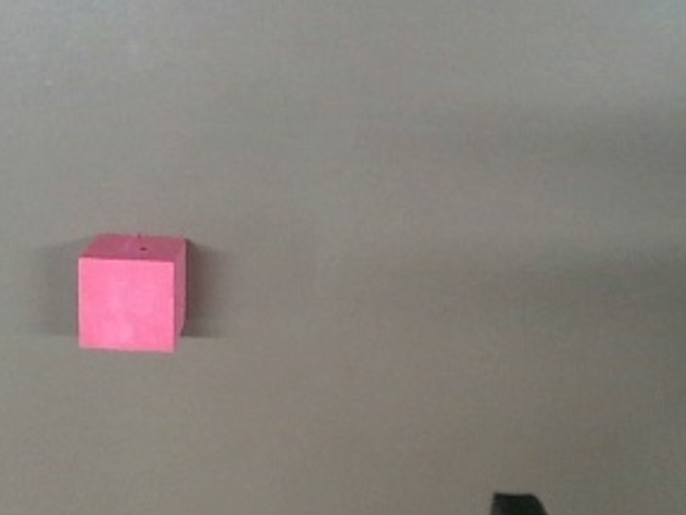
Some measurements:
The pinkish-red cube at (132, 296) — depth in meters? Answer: 0.565
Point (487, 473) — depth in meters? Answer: 0.675
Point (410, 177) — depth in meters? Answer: 0.618
